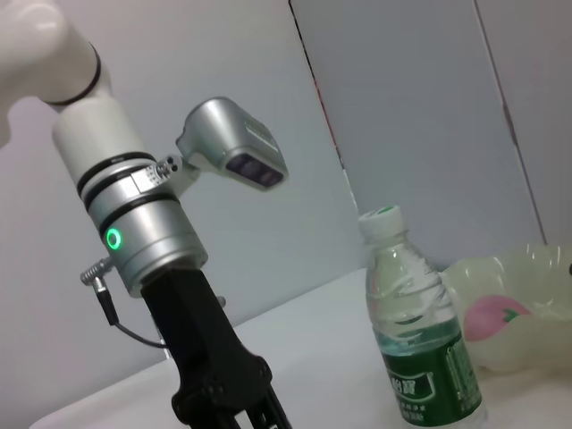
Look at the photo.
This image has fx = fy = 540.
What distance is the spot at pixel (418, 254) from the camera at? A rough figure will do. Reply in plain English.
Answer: About 38cm from the camera.
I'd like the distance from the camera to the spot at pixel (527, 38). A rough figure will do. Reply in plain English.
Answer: Roughly 56cm.
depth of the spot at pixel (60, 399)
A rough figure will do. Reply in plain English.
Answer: It's 81cm away.
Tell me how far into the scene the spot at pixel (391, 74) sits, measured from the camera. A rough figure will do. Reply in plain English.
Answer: About 77cm.
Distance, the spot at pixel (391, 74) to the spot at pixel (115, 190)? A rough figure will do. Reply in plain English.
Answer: Around 51cm, point to point.
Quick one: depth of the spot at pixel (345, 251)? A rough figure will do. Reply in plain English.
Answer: The depth is 100cm.
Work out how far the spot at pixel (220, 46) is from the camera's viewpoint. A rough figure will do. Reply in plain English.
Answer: Roughly 91cm.
